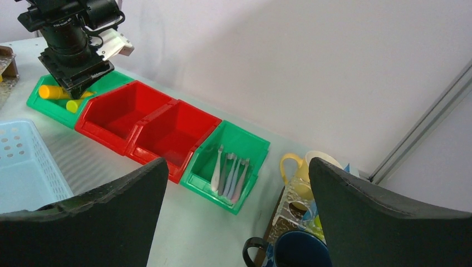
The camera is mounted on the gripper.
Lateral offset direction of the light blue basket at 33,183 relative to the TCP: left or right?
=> Left.
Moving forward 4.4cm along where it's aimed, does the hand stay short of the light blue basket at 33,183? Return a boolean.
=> True
